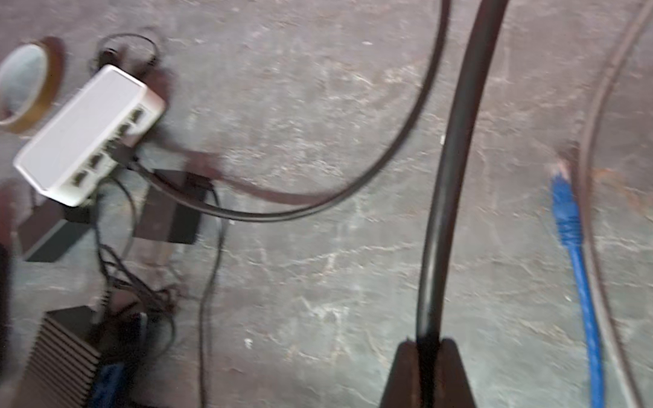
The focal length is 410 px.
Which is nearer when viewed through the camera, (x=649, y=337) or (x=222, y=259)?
(x=649, y=337)

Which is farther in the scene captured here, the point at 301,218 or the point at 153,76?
the point at 153,76

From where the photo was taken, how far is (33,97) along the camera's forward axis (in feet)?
1.55

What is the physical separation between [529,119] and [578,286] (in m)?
0.09

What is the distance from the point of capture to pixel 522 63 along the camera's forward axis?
0.769 ft

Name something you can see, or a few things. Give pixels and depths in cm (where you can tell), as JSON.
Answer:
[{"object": "flat black cable", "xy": [407, 135]}, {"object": "white switch", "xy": [89, 139], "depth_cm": 37.4}, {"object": "round black cable", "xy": [480, 32]}]

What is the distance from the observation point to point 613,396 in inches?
7.57

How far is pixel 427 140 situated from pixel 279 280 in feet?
0.44

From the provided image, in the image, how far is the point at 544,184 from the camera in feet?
0.72

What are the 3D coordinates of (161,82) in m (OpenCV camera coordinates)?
(-0.146, -0.107, 0.405)

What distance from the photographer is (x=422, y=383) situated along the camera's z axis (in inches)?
3.58

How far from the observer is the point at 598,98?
0.20 meters

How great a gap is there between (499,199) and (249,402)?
7.87 inches

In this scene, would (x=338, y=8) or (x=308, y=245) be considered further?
(x=338, y=8)

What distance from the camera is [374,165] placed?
10.77 inches

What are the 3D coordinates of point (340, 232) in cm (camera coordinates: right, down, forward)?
(1.2, 1.6, 28.6)

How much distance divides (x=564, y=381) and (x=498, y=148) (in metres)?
0.12

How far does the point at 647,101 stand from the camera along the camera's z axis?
0.19m
